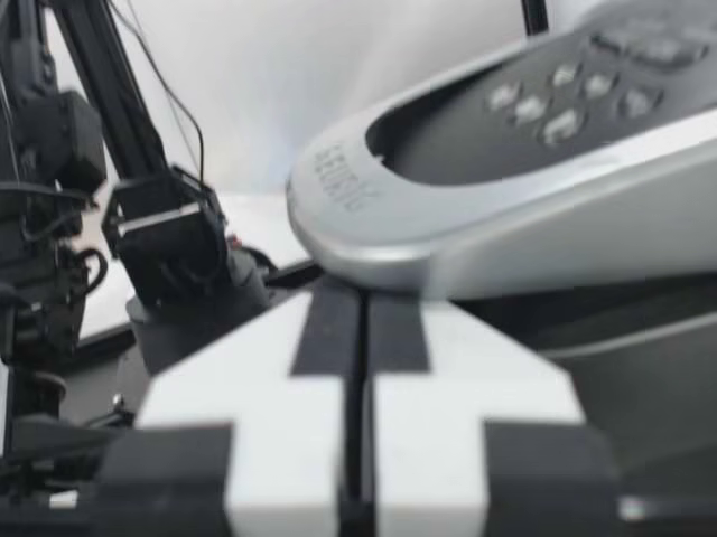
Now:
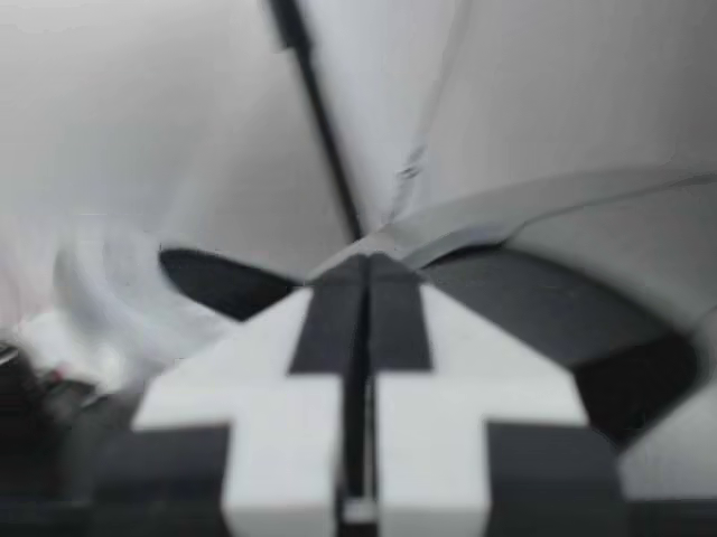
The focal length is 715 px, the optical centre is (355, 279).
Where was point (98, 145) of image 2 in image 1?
[282, 47]
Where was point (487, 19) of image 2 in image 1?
out of view
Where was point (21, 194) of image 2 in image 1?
[206, 96]
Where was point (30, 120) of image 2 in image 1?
[221, 19]
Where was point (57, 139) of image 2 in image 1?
[244, 39]
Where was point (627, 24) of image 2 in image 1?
out of view
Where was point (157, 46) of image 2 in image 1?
out of view
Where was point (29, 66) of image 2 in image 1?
out of view
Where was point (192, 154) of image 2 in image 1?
[374, 58]
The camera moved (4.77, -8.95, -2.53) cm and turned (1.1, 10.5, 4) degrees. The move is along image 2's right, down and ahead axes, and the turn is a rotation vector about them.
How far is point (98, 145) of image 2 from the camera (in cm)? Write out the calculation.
Match in image 1: (282, 47)
Lens distortion: small
Without the rotation = (282, 47) rotated by (-1.1, -10.5, -4) degrees = (130, 64)
Shift in y = 64 − 145 = -81 px
Pixels from centre = 64 − 279 = -215 px
Depth = (focal length × move down − pixels from centre × move ahead) / shift = (715 × (-8.95) − (-215) × (-2.53)) / (-81) = (-6399.25 − 543.95) / (-81) = -6943.2 / (-81) = 85.7 cm
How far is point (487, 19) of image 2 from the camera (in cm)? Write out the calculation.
Match in image 1: out of view, so can't triangulate
Depth ≈ 53.7 cm
